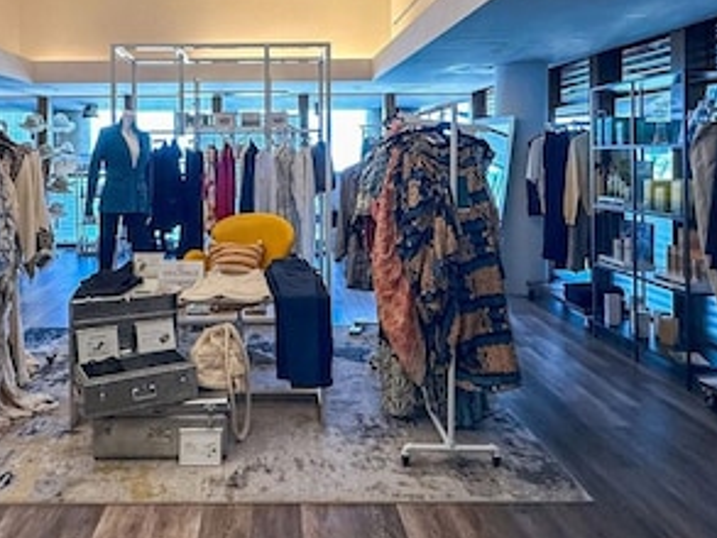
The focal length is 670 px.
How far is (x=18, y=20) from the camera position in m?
7.49

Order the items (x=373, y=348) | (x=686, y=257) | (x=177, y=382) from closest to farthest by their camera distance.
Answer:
(x=177, y=382)
(x=686, y=257)
(x=373, y=348)

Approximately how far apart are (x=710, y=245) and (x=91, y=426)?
11.6ft

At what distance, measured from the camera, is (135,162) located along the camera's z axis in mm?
4960

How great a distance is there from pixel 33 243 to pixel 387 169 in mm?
2380

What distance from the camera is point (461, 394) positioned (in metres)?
3.98

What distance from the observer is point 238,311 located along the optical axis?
4.31 m

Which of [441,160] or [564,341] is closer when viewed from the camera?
[441,160]

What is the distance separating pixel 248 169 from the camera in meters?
5.32

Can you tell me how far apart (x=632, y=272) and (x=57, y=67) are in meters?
6.57

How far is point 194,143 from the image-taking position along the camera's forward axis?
5271 millimetres

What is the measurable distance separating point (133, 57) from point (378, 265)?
3.27 metres

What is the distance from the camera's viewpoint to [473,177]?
11.4 ft

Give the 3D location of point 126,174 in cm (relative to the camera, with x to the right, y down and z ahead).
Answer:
(-182, -74, 494)

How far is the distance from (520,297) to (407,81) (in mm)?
2735

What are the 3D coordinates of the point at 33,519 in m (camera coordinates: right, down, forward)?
(-1.38, 1.03, 2.84)

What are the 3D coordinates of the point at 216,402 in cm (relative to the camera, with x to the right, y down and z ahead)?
(-72, 63, 336)

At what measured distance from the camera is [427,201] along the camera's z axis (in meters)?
3.32

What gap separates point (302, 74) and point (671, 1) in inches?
180

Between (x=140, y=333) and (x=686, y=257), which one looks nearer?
(x=140, y=333)

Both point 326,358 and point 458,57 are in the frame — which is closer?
point 326,358

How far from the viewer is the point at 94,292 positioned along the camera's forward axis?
3.49m

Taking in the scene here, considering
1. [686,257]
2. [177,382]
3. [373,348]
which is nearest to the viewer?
[177,382]
